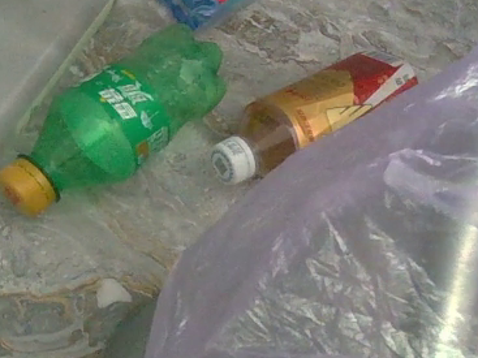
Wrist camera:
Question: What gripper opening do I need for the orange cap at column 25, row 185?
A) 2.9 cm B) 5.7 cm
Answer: A

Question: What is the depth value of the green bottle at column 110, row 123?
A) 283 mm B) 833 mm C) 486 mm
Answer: A

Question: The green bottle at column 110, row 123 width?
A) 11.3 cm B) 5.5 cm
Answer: B

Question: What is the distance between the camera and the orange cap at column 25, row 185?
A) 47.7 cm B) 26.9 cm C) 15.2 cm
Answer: B

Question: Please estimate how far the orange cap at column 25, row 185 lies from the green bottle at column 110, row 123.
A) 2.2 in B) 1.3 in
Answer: A

